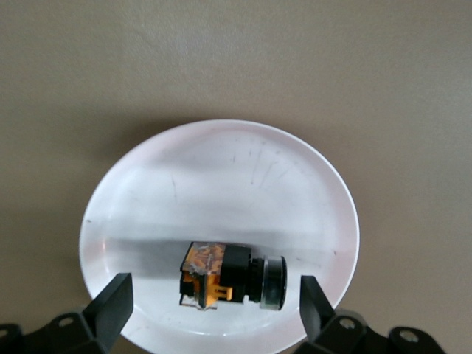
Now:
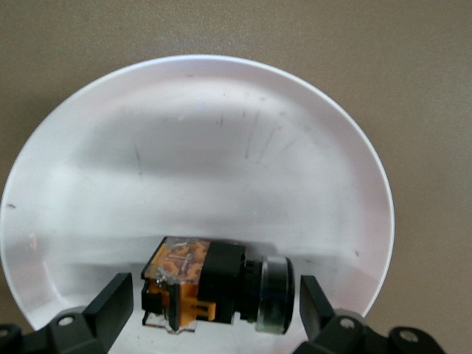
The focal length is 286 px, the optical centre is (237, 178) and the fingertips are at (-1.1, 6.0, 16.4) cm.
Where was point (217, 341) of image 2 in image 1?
[232, 316]
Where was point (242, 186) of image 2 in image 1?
[249, 204]
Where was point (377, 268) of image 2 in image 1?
[349, 263]
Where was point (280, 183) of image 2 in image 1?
[276, 201]
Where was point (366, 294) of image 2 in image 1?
[342, 283]
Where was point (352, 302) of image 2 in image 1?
[332, 289]
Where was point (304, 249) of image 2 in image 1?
[295, 249]
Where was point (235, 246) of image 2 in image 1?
[244, 248]
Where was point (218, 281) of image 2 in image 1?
[233, 273]
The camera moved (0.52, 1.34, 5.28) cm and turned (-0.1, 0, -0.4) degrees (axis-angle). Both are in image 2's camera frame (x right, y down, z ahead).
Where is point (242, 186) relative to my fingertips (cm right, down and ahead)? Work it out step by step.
In image 1: (249, 204)
Lens distortion: small
Corrected for the turn = (249, 204) rotated by (0.1, 0, 0.4) degrees = (249, 204)
Disparity in y = 204 - 186 = 18 px
Pixels from centre = 204 - 178 = 26 px
Depth = (focal length · move down - pixels from centre · move ahead) / disparity = (286 · 1.34 - 26 · 5.28) / 18 = (383.24 - 137.28) / 18 = 245.96 / 18 = 13.7 cm
Right of the camera = (x - centre x) · depth / focal length = (242 - 237) · 13.7 / 286 = 0.2 cm
Down from the camera = (y - centre y) · depth / focal length = (186 - 178) · 13.7 / 286 = 0.4 cm
Offset = (right, down, depth) - fingertips = (0.2, 0.4, 13.7) - (-1.1, 6.0, 16.4) = (1.3, -5.6, -2.7) cm
Would the fingertips close on that exact spot? no
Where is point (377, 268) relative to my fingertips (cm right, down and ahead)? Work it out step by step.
In image 1: (349, 263)
Lens distortion: small
Corrected for the turn = (349, 263) rotated by (0.1, 0, 0.4) degrees = (348, 263)
Disparity in x = 348 - 377 = -29 px
Pixels from centre = 348 - 237 = 111 px
Depth = (focal length · move right - pixels from centre · move ahead) / disparity = (286 · 0.52 - 111 · 5.28) / (-29) = (148.72 - 586.08) / (-29) = -437.36 / (-29) = 15.1 cm
Right of the camera = (x - centre x) · depth / focal length = (377 - 237) · 15.1 / 286 = 7.4 cm
Down from the camera = (y - centre y) · depth / focal length = (268 - 178) · 15.1 / 286 = 4.8 cm
Offset = (right, down, depth) - fingertips = (7.4, 4.8, 15.1) - (-1.1, 6.0, 16.4) = (8.5, -1.2, -1.3) cm
Would the fingertips close on that exact spot? no
